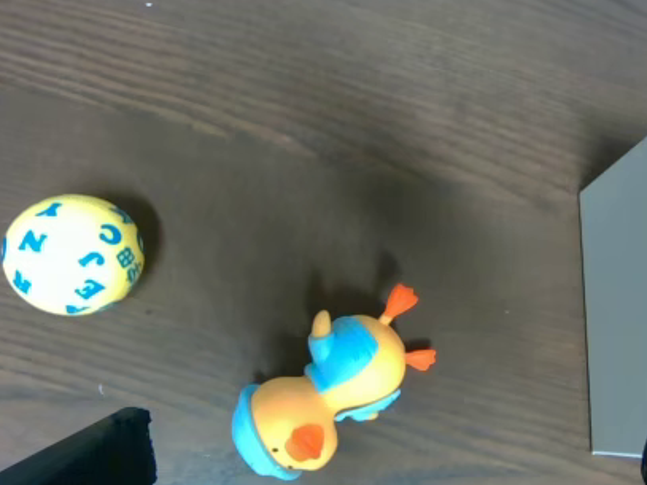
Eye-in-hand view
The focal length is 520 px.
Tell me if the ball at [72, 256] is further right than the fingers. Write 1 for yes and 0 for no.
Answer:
0
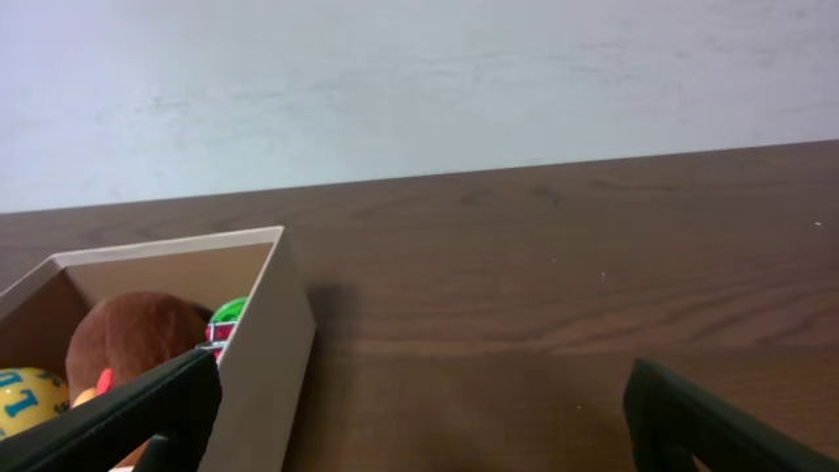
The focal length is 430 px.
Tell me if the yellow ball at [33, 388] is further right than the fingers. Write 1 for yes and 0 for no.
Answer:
0
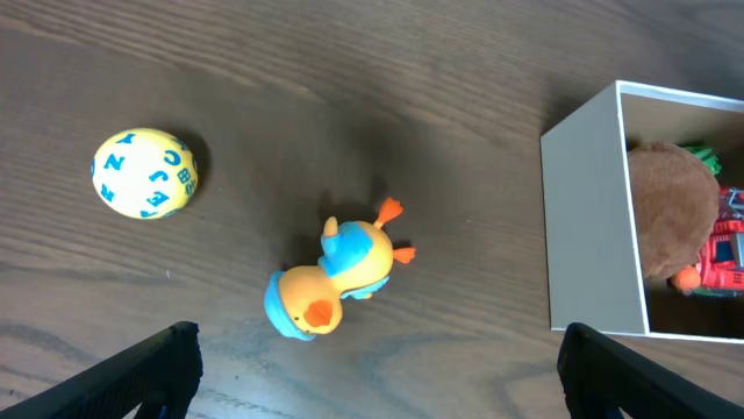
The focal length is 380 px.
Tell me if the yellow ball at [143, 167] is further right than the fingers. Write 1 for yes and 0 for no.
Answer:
0
